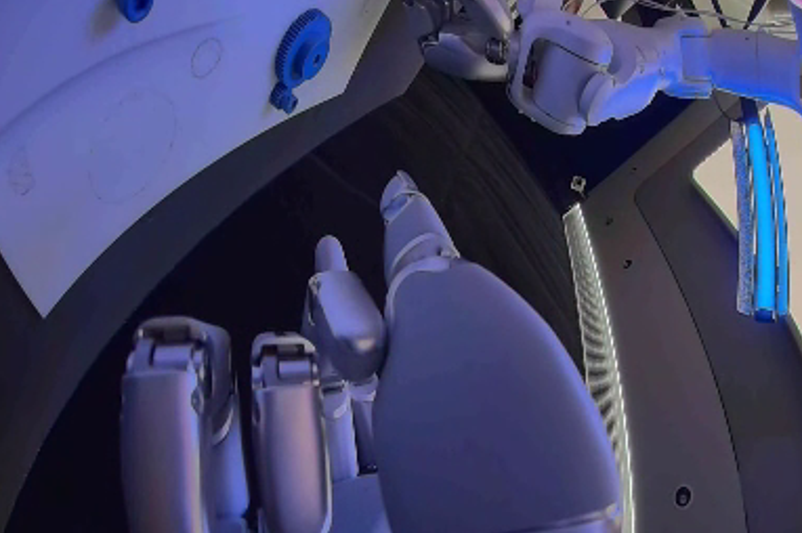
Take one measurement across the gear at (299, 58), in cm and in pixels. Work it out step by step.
Physical size: about 5.8 cm
Opposite edges: (287, 84), (323, 12)
Size in pixels = sqrt((323 - 287)^2 + (84 - 12)^2) = 80 px
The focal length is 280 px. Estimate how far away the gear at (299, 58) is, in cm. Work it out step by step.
Depth = focal length * physical size / size in pixels = 280 * 5.8 / 80 = 20.3 cm
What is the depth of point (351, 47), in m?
0.284
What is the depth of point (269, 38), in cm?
16.4
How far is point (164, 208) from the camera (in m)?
0.185
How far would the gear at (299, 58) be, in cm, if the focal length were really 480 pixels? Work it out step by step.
Depth = focal length * physical size / size in pixels = 480 * 5.8 / 80 = 34.8 cm
